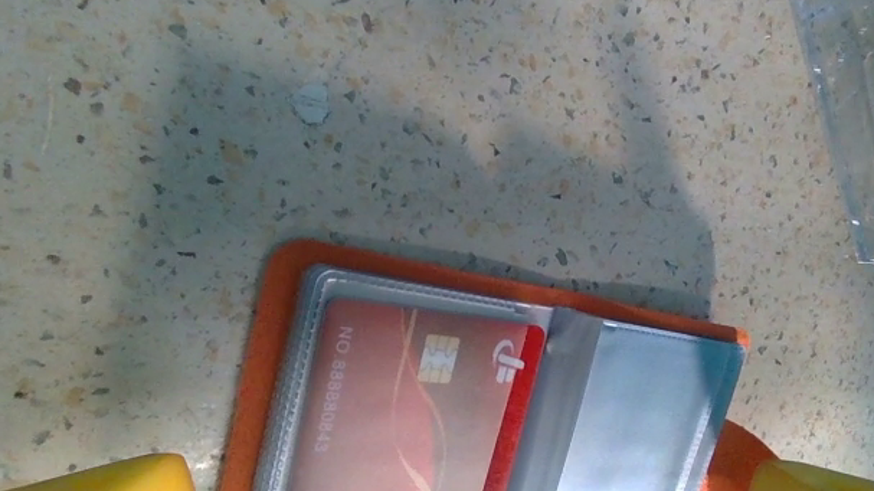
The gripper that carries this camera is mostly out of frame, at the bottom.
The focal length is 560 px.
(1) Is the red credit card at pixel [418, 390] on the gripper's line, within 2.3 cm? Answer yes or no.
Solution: yes
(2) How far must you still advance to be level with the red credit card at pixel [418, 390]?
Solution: around 3.2 cm
